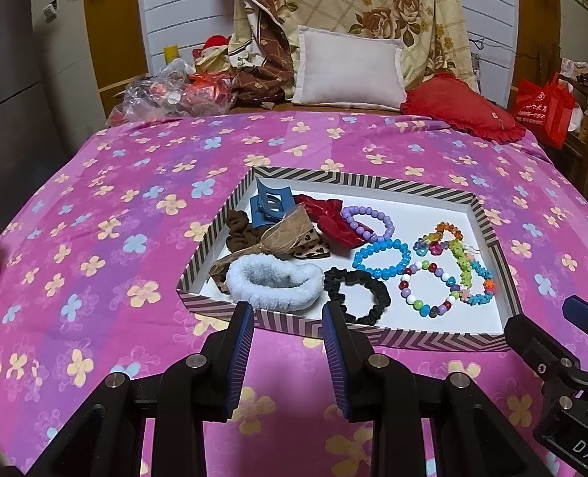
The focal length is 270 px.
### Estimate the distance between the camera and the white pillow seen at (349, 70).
Approx. 81.2 cm.

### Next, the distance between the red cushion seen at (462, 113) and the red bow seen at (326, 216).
Approx. 67.3 cm.

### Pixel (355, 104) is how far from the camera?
Approx. 83.0 cm.

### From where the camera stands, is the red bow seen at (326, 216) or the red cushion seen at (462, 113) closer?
The red bow.

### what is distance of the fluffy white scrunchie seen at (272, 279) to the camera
Approx. 23.2 cm.

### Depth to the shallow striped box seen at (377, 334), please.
Approx. 19.9 cm.

